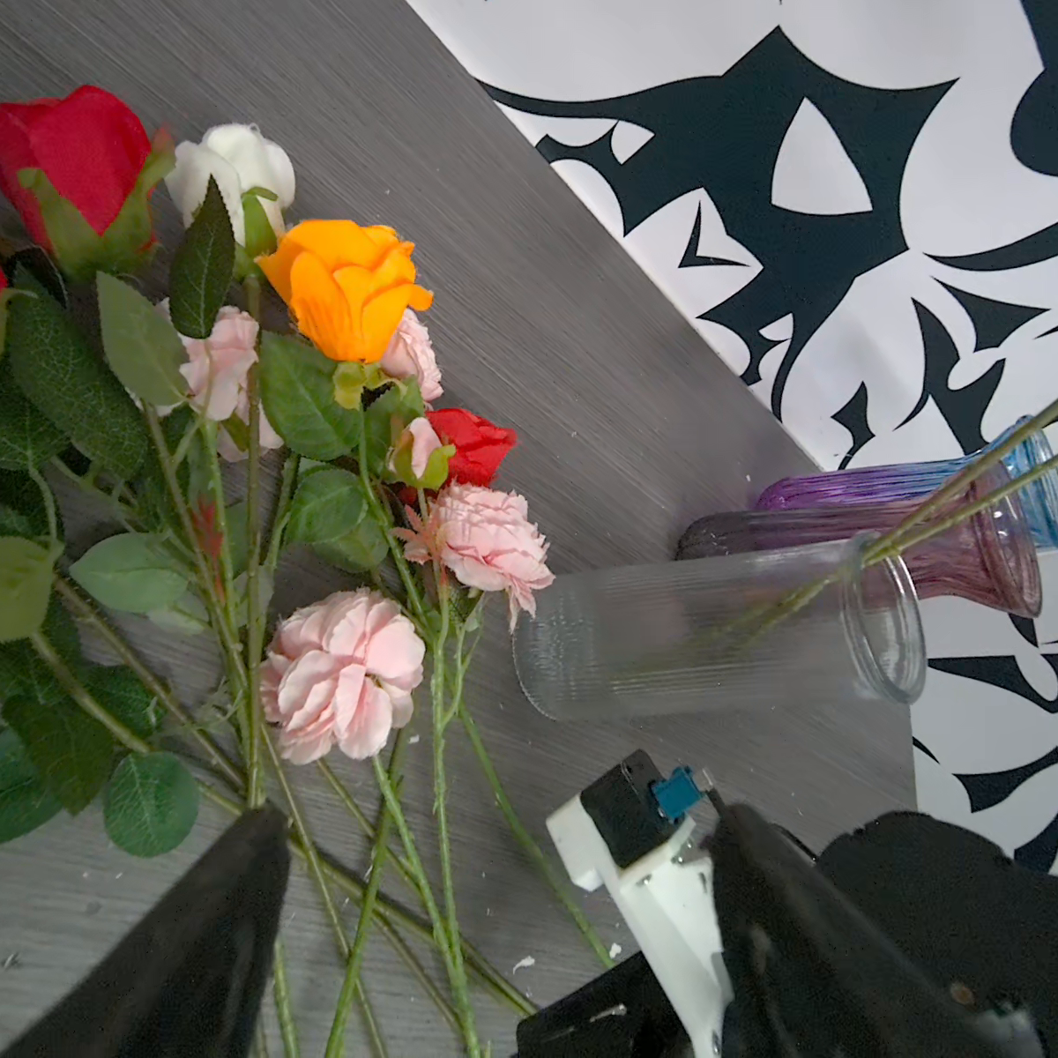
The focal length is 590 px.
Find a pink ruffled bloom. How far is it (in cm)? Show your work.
Location: (344, 666)
Opposite edges: (260, 682), (422, 669)
Apparent size = sqrt((422 - 260)^2 + (682 - 669)^2) = 163 px
Physical size: about 7.1 cm
Distance = focal length * physical size / apparent size = 590 * 7.1 / 163 = 25.7 cm
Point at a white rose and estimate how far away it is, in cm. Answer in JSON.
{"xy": [233, 156], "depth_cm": 25.4}
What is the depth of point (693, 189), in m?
0.543
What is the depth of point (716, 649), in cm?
27.7
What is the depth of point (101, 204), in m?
0.209
